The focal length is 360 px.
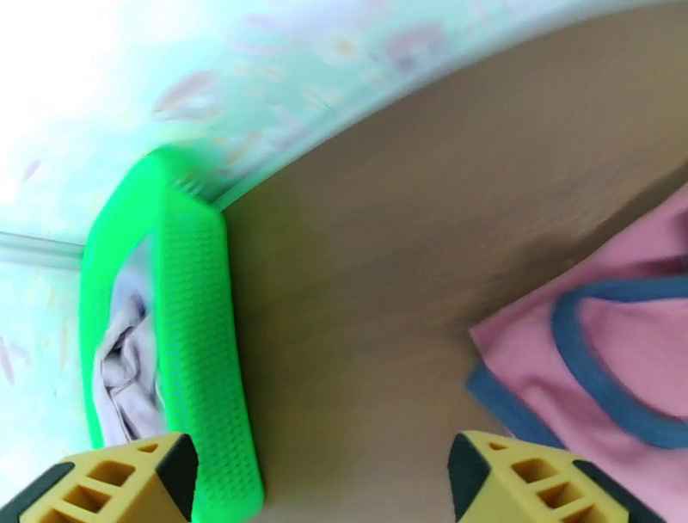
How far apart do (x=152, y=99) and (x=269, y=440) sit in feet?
0.989

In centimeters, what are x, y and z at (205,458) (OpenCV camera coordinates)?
(-9.1, 14.0, 23.1)

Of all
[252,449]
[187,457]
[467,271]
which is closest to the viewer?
[187,457]

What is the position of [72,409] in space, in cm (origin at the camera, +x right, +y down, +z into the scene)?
(-33.8, 18.4, 35.7)

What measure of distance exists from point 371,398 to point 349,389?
0.063ft

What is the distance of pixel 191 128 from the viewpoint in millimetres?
278

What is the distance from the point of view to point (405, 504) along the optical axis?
0.678 ft

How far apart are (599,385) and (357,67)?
272 millimetres

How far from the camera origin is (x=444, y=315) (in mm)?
213

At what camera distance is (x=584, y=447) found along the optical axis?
0.470 ft

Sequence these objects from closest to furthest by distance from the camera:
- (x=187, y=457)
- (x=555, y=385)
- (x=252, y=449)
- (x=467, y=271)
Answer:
(x=187, y=457), (x=555, y=385), (x=467, y=271), (x=252, y=449)

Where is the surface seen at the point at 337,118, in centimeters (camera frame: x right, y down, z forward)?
(0.8, -12.9, 28.7)

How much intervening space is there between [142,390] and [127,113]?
24.7 centimetres

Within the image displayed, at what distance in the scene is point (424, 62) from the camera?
0.239 m

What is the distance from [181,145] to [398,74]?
19.8cm

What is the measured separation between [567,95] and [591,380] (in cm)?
17.3

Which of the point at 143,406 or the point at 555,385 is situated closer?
the point at 555,385

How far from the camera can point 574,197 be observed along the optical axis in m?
0.167

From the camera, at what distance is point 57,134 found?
22.5 cm

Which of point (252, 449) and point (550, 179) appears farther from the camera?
point (252, 449)

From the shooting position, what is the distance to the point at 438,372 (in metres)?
0.210

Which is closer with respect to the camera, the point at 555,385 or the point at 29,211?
the point at 555,385

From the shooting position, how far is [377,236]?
249 mm
